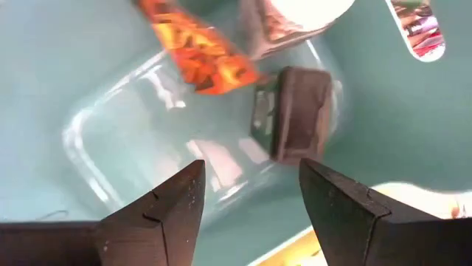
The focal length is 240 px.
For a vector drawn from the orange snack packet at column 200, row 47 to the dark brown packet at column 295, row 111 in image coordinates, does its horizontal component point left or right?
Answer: right
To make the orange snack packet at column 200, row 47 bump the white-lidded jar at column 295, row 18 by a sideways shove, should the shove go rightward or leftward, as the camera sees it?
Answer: rightward
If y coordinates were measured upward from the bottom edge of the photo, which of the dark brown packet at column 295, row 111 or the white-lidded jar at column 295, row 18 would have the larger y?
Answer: the white-lidded jar
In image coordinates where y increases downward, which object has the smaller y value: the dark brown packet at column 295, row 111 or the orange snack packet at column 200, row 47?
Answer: the orange snack packet
